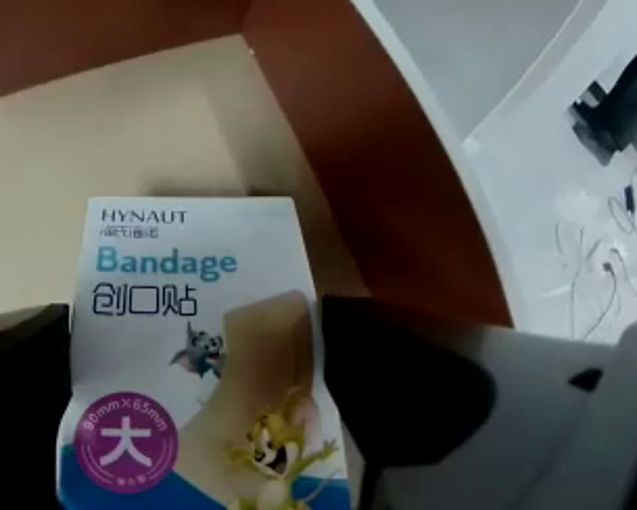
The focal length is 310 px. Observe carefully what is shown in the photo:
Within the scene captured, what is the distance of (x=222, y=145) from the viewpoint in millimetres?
175

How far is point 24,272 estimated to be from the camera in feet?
0.405

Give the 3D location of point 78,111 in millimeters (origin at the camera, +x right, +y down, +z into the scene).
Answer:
(-137, -78, 134)

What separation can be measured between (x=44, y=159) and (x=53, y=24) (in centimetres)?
7.9

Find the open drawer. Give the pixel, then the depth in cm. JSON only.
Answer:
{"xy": [42, 174], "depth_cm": 12.6}

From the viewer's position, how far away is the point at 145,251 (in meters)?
0.098

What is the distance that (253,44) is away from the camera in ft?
0.586

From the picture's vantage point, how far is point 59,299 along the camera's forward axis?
134mm

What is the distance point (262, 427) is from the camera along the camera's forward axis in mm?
107

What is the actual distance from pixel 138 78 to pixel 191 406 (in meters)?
0.181

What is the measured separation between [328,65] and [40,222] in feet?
0.583

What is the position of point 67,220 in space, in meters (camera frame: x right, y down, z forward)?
(-0.131, -0.010, 0.134)

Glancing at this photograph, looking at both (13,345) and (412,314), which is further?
(412,314)

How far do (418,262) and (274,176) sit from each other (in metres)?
0.092

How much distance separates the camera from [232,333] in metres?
0.109

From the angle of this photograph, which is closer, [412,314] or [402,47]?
[412,314]

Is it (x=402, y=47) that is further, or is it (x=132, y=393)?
(x=402, y=47)

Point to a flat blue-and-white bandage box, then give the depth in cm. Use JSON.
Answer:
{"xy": [195, 272], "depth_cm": 10.6}

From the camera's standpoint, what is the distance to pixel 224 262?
0.110m
